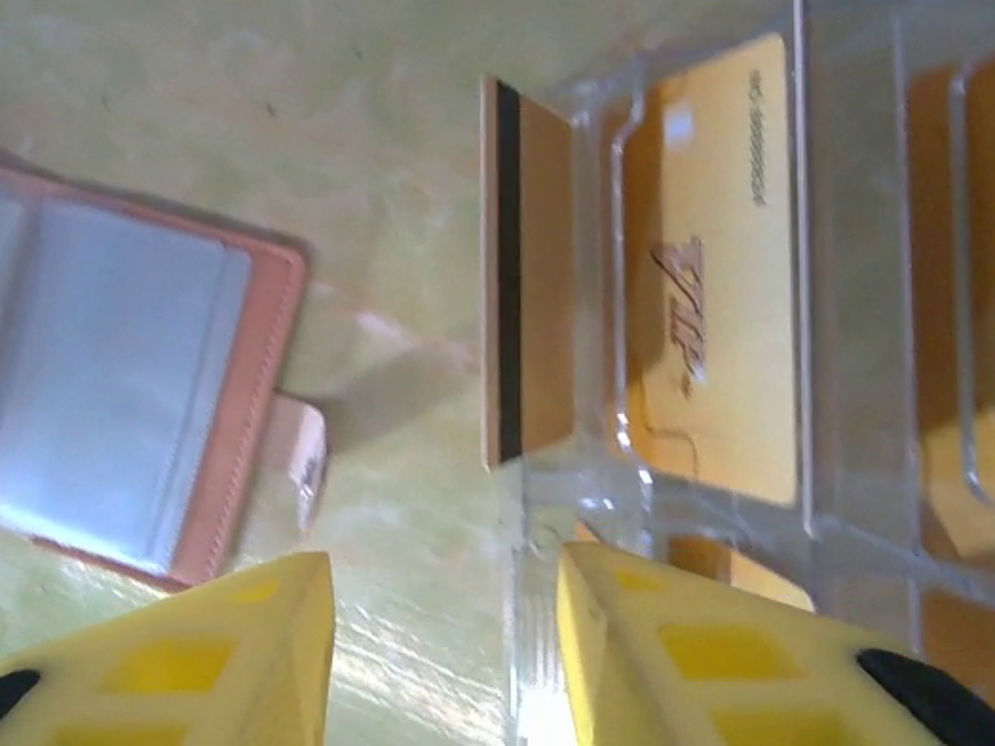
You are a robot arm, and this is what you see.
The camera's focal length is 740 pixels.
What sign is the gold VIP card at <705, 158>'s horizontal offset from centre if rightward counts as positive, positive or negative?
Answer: positive
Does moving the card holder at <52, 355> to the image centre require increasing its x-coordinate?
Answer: yes
